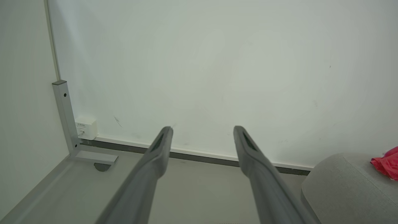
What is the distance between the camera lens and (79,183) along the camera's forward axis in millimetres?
582

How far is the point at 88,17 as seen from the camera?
20.23 inches

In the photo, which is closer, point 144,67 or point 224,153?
point 144,67

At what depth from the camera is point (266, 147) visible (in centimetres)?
78.2

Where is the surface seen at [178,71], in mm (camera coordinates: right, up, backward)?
(-86, 196, -605)

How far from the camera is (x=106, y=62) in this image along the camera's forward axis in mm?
585

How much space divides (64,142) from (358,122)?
1.316m

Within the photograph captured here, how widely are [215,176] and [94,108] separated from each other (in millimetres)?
656

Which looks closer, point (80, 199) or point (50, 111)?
point (50, 111)

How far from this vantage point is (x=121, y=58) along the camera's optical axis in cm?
58.0

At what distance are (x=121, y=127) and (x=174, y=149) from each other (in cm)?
27.9

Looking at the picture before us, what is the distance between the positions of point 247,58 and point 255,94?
155mm

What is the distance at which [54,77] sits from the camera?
467mm

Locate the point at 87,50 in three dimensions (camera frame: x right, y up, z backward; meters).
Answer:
(-0.436, 0.269, -0.563)

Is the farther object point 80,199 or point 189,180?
point 189,180

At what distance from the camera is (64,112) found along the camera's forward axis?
1.681 ft

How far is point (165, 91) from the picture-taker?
25.26 inches
